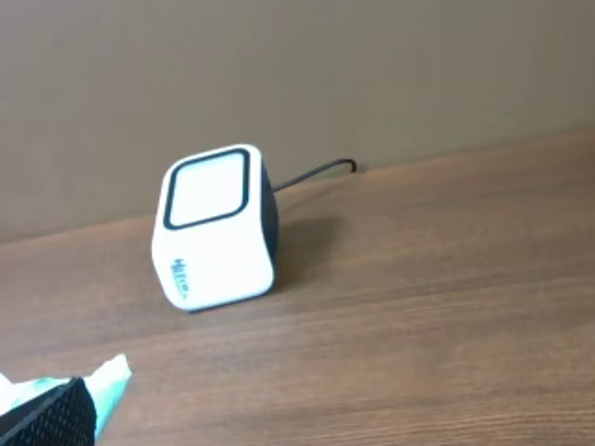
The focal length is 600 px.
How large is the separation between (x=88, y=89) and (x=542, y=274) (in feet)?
1.622

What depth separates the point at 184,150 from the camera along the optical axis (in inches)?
26.33

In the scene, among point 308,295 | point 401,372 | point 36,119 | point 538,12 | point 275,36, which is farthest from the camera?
point 36,119

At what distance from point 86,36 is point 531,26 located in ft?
1.428

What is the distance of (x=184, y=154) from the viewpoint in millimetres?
671

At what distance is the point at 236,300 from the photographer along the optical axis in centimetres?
48.9

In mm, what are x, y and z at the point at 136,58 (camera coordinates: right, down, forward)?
(-159, -166, 625)

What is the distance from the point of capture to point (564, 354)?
32.8cm

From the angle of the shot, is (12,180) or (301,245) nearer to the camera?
(301,245)

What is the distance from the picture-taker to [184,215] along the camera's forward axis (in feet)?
1.615

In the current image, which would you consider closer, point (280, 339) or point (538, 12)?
point (280, 339)

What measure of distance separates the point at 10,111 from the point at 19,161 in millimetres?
60

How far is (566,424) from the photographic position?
290mm

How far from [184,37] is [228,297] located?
27.3 centimetres

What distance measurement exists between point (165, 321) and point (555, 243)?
0.306 m

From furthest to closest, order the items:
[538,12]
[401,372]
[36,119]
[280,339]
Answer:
1. [36,119]
2. [538,12]
3. [280,339]
4. [401,372]

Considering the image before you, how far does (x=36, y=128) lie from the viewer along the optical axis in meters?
0.692

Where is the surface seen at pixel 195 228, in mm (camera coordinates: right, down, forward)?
(-76, 4, 477)

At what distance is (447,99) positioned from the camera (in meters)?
0.578

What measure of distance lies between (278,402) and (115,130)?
0.407 meters

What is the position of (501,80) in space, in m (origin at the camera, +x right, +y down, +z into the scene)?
(0.198, -0.139, 0.558)

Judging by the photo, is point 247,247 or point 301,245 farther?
point 301,245

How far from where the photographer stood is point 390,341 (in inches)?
15.28
